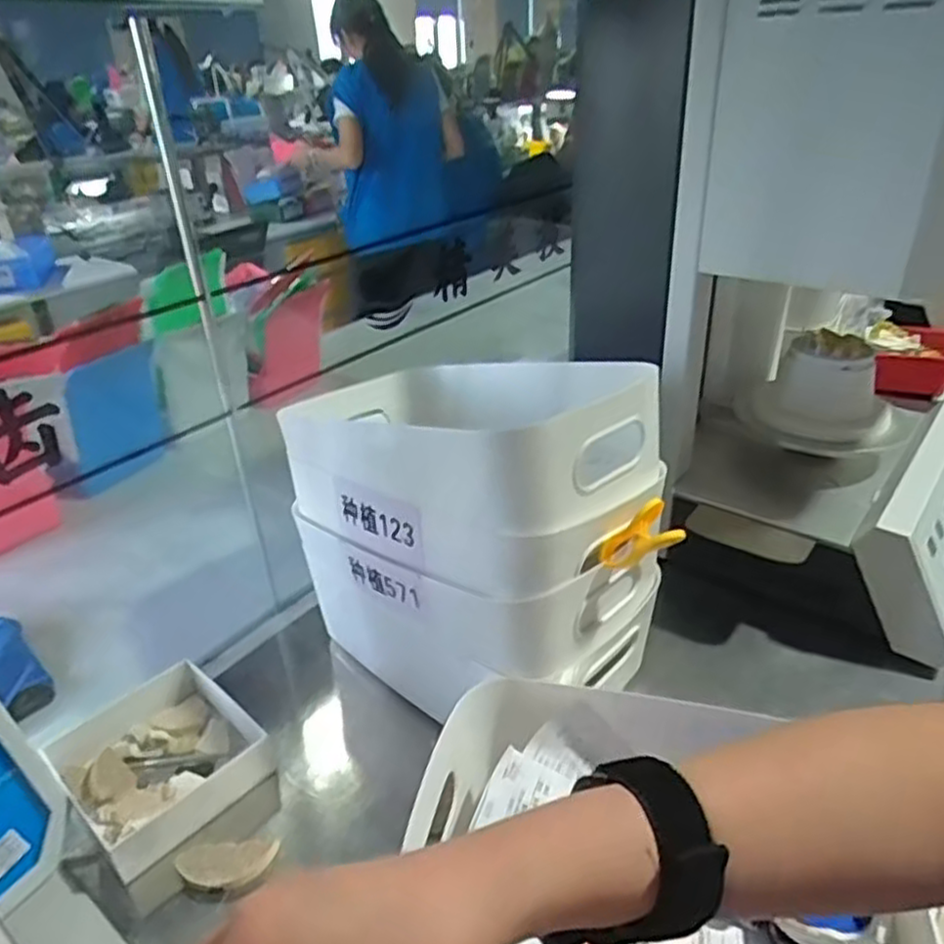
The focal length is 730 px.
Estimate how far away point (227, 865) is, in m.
0.518
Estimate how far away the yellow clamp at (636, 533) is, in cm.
51.8
